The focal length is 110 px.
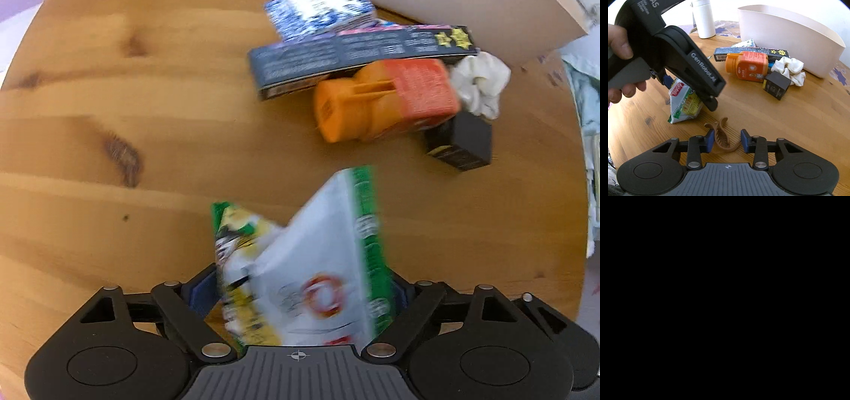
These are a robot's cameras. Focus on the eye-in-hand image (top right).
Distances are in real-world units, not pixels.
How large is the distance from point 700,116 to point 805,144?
7.15 inches

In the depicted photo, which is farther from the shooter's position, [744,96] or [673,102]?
[744,96]

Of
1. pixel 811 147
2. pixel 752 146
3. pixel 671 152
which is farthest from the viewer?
pixel 811 147

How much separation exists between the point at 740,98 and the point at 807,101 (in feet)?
0.453

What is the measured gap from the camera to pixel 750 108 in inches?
7.20

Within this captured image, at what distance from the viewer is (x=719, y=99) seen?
0.195 m

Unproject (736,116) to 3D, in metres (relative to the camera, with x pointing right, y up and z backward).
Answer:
(0.012, -0.021, -0.176)

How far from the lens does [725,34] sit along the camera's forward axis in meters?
0.341

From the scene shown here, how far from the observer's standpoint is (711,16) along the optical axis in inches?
10.90

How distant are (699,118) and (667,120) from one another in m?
0.060

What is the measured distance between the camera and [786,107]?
0.179 meters

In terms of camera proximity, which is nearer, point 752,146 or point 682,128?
point 752,146

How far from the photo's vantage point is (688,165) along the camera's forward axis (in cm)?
5.3

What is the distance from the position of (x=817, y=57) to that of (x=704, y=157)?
11.65 inches

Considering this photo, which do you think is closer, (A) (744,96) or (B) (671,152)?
(B) (671,152)

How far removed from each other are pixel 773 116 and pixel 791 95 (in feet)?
0.215

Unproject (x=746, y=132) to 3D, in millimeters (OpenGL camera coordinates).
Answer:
(18, -31, -113)

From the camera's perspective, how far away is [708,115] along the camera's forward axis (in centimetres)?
18.0

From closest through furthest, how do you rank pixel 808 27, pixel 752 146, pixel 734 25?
pixel 752 146, pixel 808 27, pixel 734 25

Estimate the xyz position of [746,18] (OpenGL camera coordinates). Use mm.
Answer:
(38, 192, -193)

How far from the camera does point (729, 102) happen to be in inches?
7.52

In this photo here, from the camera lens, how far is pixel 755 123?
0.554 feet

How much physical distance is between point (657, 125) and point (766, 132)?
0.191 m
